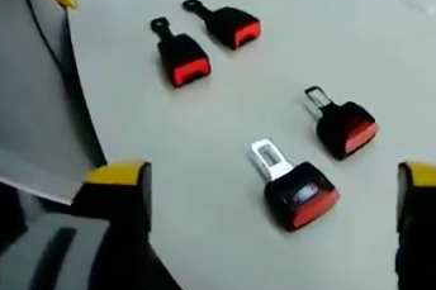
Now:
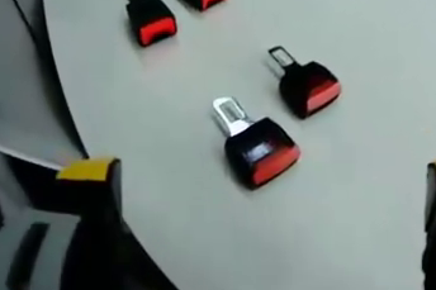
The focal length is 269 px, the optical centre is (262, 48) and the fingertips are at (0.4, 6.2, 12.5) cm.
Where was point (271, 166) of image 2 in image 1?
[311, 210]
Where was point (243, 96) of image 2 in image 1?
[281, 139]
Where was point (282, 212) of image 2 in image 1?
[320, 253]
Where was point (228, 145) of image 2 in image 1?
[268, 189]
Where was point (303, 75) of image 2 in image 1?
[341, 116]
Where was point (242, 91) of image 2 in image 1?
[279, 133]
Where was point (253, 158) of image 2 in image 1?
[296, 203]
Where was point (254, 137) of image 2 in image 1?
[294, 181]
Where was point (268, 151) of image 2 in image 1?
[309, 196]
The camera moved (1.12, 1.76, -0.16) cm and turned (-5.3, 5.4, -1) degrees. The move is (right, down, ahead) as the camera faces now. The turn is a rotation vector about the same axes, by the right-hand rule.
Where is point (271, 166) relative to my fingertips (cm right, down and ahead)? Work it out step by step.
Match in image 1: (311, 210)
Lens distortion: too large to triangulate
Depth ≈ 19.5 cm
Right of the camera ≈ 0.7 cm
Down from the camera ≈ 9.2 cm
Offset = (right, down, depth) - fingertips = (0.7, 9.2, 19.5) - (0.4, 6.2, 12.5) = (0.3, 3.0, 7.0) cm
Would closing now pinch that exact spot? no
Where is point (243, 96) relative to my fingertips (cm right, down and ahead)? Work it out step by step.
Match in image 1: (281, 139)
Lens distortion: too large to triangulate
Depth ≈ 26.2 cm
Right of the camera = (x - centre x) * depth / focal length = (243 - 262) * 26.2 / 269 = -1.9 cm
Down from the camera = (y - centre y) * depth / focal length = (96 - 48) * 26.2 / 269 = 4.7 cm
Offset = (right, down, depth) - fingertips = (-1.9, 4.7, 26.2) - (0.4, 6.2, 12.5) = (-2.3, -1.5, 13.7) cm
Would closing now pinch that exact spot? no
